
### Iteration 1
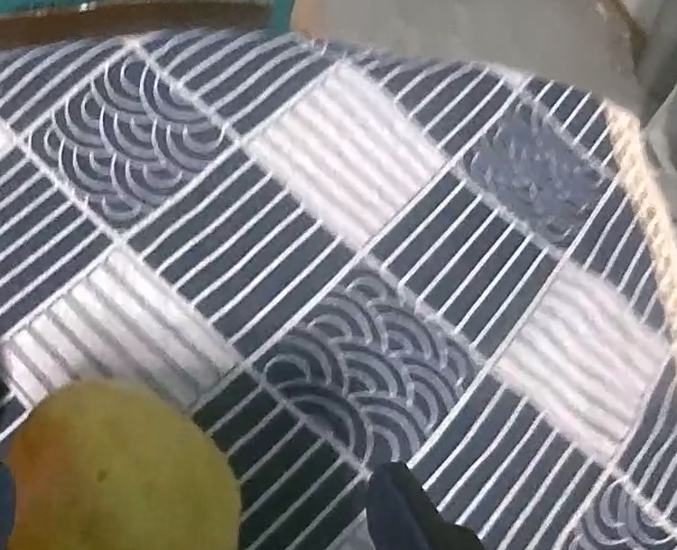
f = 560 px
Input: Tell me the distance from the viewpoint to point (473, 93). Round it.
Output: about 29cm
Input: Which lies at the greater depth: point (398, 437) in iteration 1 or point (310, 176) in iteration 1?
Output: point (310, 176) in iteration 1
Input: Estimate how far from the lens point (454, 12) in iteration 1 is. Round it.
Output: about 109cm

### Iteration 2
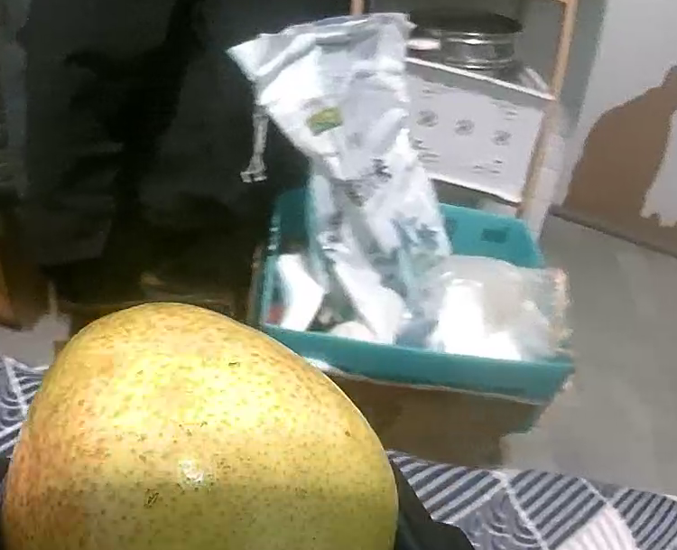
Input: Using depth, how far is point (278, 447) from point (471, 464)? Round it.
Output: about 65cm

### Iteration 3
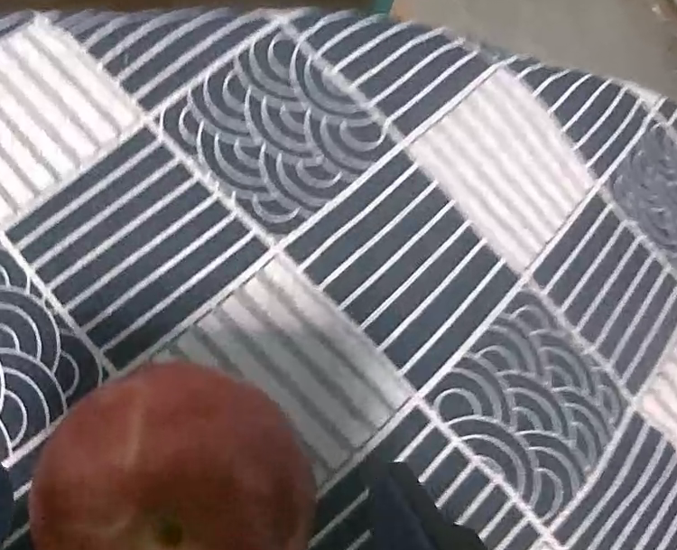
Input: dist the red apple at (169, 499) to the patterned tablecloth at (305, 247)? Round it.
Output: about 12cm
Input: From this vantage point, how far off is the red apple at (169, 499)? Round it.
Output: about 11cm
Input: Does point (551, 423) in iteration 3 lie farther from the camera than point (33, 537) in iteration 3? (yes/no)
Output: yes
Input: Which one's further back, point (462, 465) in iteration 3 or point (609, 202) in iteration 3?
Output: point (609, 202) in iteration 3
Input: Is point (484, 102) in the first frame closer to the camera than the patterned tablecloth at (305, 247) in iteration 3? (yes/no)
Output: no
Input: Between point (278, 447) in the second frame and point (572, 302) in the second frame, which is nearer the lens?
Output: point (278, 447) in the second frame
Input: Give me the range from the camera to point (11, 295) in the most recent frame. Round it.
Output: about 17cm
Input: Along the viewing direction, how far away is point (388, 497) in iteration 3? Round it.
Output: about 10cm
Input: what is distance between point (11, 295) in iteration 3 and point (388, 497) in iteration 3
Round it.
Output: about 15cm
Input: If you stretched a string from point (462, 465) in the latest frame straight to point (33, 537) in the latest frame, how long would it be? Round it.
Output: about 14cm
